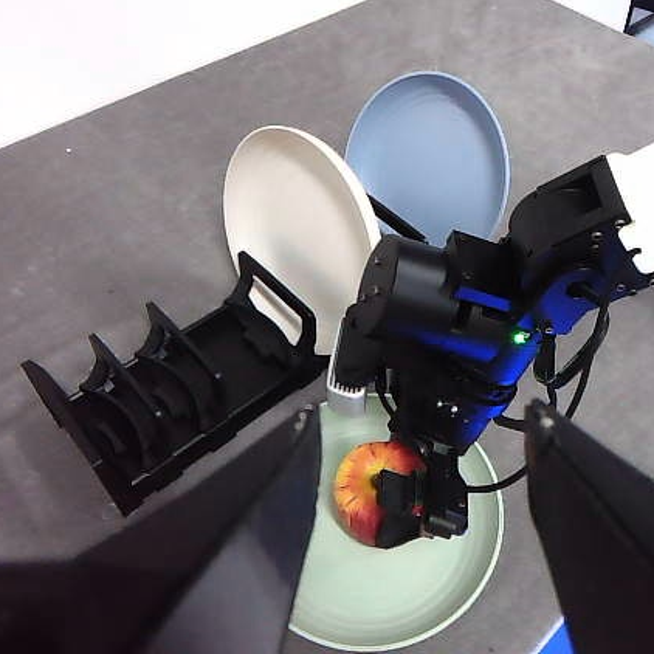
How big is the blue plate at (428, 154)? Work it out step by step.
True span ≈ 14.3 cm
Edge pixels: (394, 212), (483, 99)
Apparent span = √((483 - 394)² + (212 - 99)²) = 144 px
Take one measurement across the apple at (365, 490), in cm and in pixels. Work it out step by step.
True span ≈ 6.5 cm
Edge pixels: (344, 524), (397, 441)
Apparent span = √((397 - 344)² + (524 - 441)²) = 98 px
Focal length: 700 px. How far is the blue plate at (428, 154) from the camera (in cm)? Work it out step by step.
Distance from the camera = focal length × true span / apparent span = 700 × 14.3 / 144 = 69.5 cm
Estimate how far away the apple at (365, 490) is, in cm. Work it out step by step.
Distance from the camera = focal length × true span / apparent span = 700 × 6.5 / 98 = 46.4 cm
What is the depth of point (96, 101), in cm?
87.2
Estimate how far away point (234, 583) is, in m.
0.087
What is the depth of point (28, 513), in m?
0.536
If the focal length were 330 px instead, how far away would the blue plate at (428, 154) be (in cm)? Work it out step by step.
Distance from the camera = focal length × true span / apparent span = 330 × 14.3 / 144 = 32.8 cm
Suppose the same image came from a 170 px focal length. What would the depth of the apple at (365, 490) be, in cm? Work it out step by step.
Distance from the camera = focal length × true span / apparent span = 170 × 6.5 / 98 = 11.3 cm
